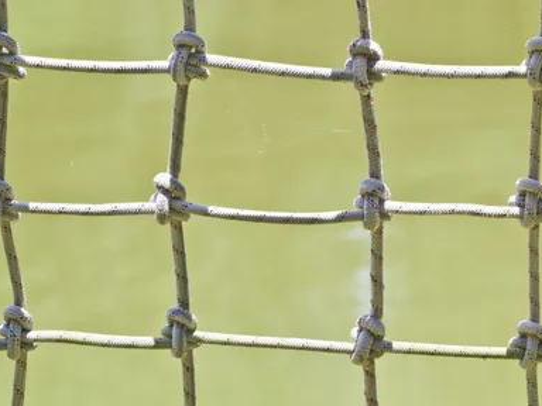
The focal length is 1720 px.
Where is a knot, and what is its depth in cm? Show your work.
Pixel: (364, 64)
Edge pixels: (364, 40), (364, 93)
Apparent size = 93 − 40 = 53 px
Actual size ≈ 4.3 cm
Depth = focal length × actual size ÷ apparent size = 1720 × 4.3 ÷ 53 = 139.5 cm
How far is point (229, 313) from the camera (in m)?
1.660
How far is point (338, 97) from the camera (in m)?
1.652
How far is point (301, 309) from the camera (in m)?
1.656
